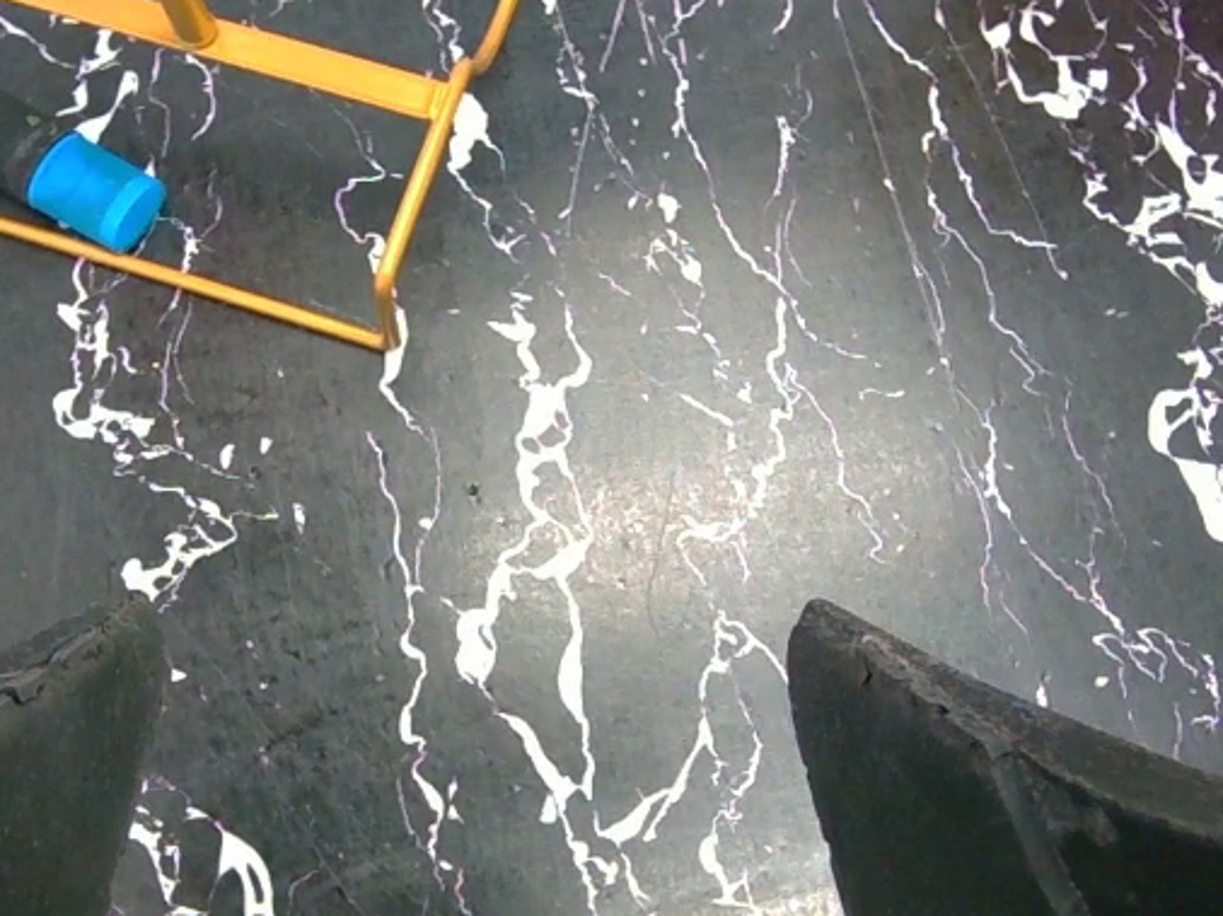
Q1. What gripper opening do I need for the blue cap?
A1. 2.5 centimetres.

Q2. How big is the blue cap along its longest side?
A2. 3.6 centimetres.

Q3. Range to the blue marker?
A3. 31.3 centimetres.

